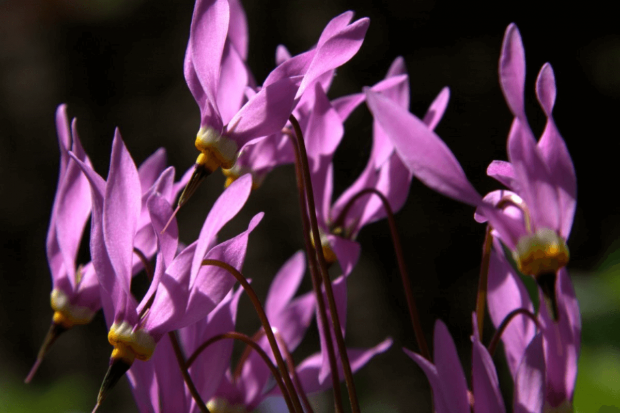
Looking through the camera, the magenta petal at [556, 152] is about 97mm away.
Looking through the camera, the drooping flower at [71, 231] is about 117mm away.
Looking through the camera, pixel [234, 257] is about 103mm away.
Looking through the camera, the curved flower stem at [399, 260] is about 117mm away.
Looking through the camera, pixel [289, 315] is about 139mm away.
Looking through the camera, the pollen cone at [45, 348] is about 116mm away.
